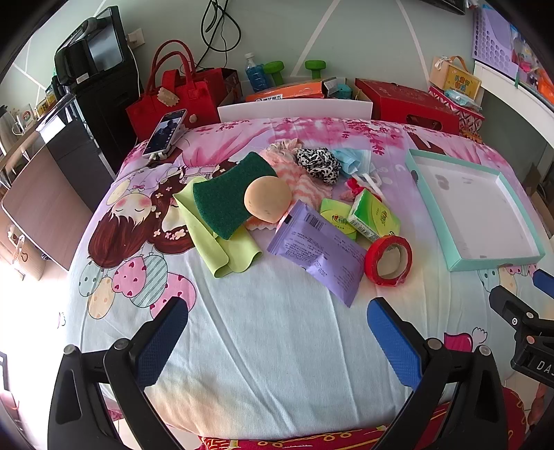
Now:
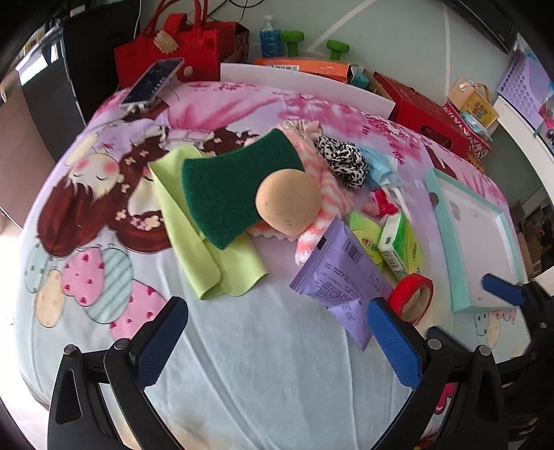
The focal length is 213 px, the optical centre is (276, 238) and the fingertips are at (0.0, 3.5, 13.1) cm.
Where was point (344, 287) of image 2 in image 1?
[307, 245]
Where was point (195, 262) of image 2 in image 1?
[210, 253]
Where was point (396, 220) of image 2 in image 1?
[360, 196]
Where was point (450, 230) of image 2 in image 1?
[430, 198]
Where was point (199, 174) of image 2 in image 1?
[204, 192]
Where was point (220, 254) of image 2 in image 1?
[228, 245]
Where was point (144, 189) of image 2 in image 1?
[172, 213]
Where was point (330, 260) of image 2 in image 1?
[295, 229]
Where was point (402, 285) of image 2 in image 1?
[374, 246]
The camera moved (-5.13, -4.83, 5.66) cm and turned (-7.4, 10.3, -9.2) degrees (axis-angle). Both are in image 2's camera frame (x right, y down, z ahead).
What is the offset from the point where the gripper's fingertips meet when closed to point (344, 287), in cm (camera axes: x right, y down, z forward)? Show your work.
Same point in image 1: (307, 245)
Lens distortion: small
Corrected for the turn = (307, 245) rotated by (7.4, -10.3, 9.2) degrees = (269, 219)
Disparity in x = 269 − 344 = -75 px
Pixels from centre = 269 − 276 = -7 px
Depth = (focal length × move right − pixels from centre × move ahead) ÷ disparity = (213 × (-5.13) − (-7) × 5.66) ÷ (-75) = (-1092.69 − (-39.62)) ÷ (-75) = -1053.07 ÷ (-75) = 14.0 cm
Right of the camera ≈ 4.7 cm
Down from the camera ≈ 3.4 cm
From the fingertips = (right, down, depth) − fingertips = (4.7, 3.4, 14.0) − (0.0, 3.5, 13.1) = (4.7, -0.1, 0.9) cm
Would closing now pinch that exact spot? maybe
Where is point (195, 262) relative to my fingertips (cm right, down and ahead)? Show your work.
Same point in image 1: (210, 253)
Lens distortion: small
Corrected for the turn = (210, 253) rotated by (7.4, -10.3, 9.2) degrees = (165, 211)
Disparity in y = 211 − 262 = -51 px
Pixels from centre = 211 − 238 = -27 px
Depth = (focal length × move down − pixels from centre × move ahead) ÷ disparity = (213 × (-4.83) − (-27) × 5.66) ÷ (-51) = (-1028.79 − (-152.82)) ÷ (-51) = -875.97 ÷ (-51) = 17.2 cm
Right of the camera ≈ -6.9 cm
Down from the camera ≈ 2.1 cm
From the fingertips = (right, down, depth) − fingertips = (-6.9, 2.1, 17.2) − (0.0, 3.5, 13.1) = (-6.9, -1.4, 4.1) cm
Would closing now pinch that exact spot? no
